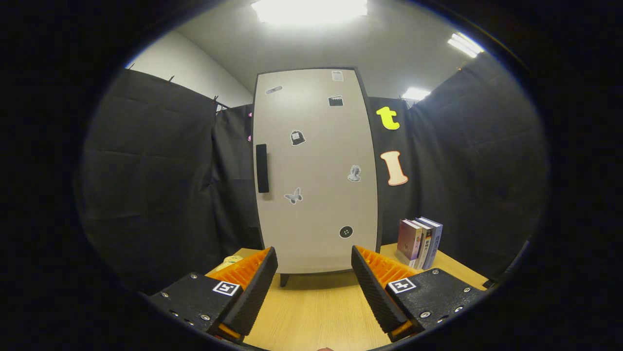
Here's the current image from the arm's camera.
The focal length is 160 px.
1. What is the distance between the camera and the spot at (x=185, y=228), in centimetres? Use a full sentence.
Along the camera's viewing axis, the spot at (x=185, y=228) is 69.1 centimetres out.
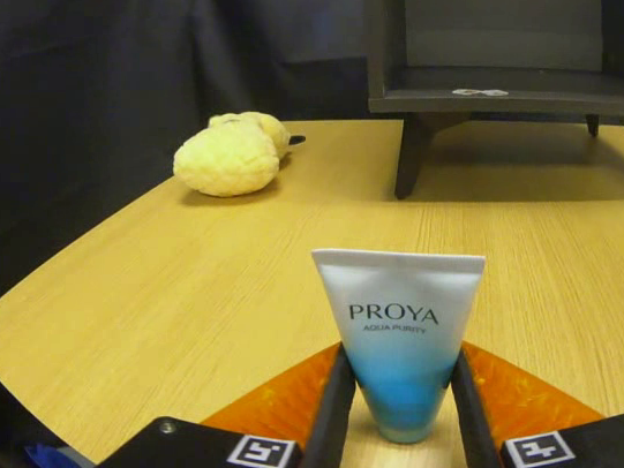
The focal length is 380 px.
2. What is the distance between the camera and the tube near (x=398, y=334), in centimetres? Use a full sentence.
Along the camera's viewing axis, the tube near (x=398, y=334) is 11.2 centimetres out.
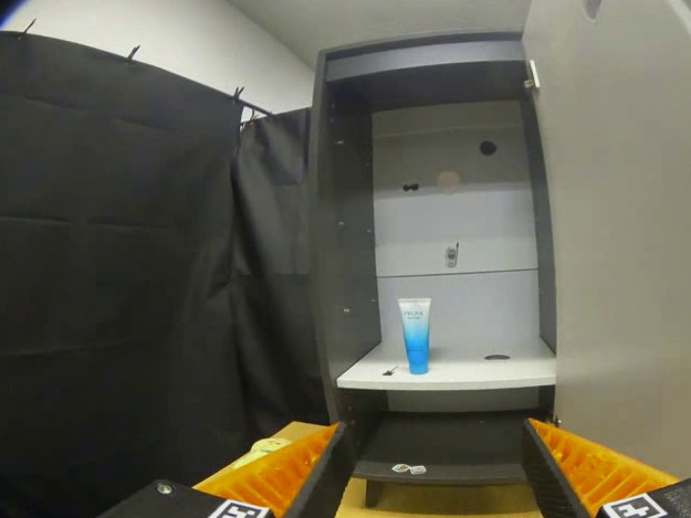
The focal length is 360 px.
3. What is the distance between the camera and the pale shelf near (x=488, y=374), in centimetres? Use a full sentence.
Along the camera's viewing axis, the pale shelf near (x=488, y=374) is 45.6 centimetres out.
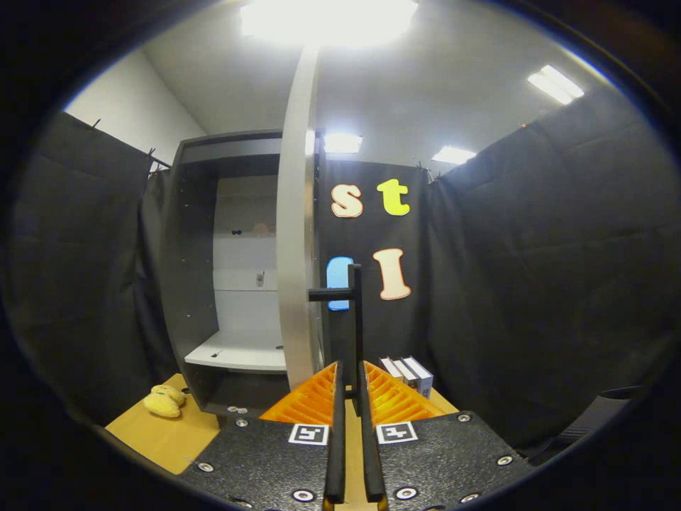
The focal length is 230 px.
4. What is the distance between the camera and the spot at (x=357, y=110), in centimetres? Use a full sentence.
Along the camera's viewing axis, the spot at (x=357, y=110) is 180.7 centimetres out.
